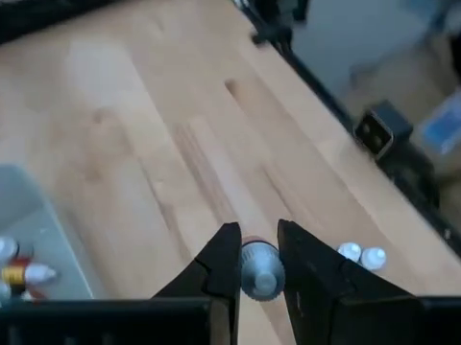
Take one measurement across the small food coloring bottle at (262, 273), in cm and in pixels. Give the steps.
Actual span ≈ 1.8 cm
Edge pixels: (262, 240), (262, 301)
Span in pixels = 301 - 240 = 61 px
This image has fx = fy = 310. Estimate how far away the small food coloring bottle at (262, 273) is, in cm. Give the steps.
Distance from the camera = focal length * actual span / span in pixels = 310 * 1.8 / 61 = 9.1 cm
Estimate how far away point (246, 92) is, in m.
0.401
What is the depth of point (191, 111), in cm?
39.3
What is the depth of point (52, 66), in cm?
45.2
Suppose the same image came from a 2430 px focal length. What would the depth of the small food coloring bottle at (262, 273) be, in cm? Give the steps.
Distance from the camera = focal length * actual span / span in pixels = 2430 * 1.8 / 61 = 71.7 cm
